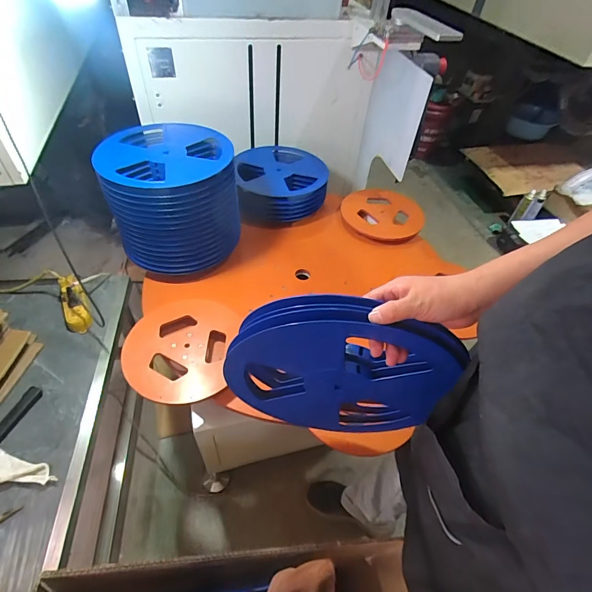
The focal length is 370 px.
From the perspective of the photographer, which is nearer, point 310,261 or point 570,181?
point 310,261

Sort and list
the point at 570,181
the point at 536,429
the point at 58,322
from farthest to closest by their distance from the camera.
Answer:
the point at 570,181, the point at 58,322, the point at 536,429

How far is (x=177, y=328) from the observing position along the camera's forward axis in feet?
2.80

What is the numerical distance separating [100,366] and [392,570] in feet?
2.41

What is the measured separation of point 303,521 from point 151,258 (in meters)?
0.86

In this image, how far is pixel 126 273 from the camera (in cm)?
154.4

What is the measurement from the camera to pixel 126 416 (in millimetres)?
1094

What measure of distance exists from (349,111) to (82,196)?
1.15 m

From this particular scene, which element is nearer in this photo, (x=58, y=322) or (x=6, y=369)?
(x=6, y=369)

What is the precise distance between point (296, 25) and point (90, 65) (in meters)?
0.58

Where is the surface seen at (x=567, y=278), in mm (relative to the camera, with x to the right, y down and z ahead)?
(174, -11, 235)

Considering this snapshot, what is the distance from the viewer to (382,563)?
0.69m

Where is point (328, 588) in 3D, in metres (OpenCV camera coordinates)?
(0.036, 0.324, 0.406)

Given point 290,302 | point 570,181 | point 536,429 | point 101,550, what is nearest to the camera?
point 536,429

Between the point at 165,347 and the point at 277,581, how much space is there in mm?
508

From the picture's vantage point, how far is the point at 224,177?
83.5cm

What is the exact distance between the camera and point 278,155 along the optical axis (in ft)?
3.98

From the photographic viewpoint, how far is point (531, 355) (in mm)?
243

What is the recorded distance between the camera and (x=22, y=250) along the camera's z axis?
1622 mm

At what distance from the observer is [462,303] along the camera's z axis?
36.8 centimetres

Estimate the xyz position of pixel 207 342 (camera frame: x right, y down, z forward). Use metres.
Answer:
(-0.199, 0.105, 0.824)

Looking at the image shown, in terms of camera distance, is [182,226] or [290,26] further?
[290,26]

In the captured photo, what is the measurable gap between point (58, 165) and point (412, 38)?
4.410ft
